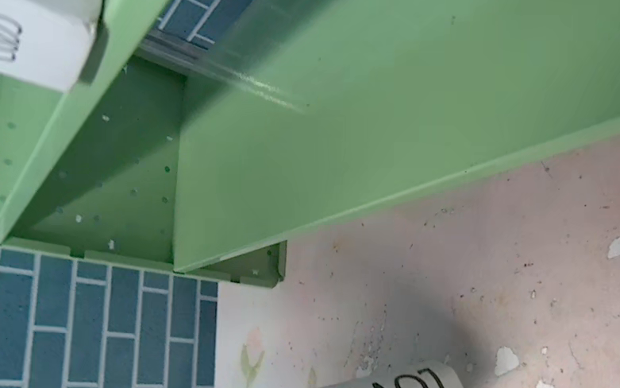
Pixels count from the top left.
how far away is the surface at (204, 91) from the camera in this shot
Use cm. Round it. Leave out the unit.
56
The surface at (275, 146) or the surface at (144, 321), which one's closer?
surface at (275, 146)
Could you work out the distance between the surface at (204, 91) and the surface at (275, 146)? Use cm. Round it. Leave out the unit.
17
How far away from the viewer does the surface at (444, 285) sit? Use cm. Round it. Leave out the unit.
41
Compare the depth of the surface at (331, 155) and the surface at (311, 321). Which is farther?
surface at (311, 321)
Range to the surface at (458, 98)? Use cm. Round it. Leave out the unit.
26
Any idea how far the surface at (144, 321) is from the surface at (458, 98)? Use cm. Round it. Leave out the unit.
62
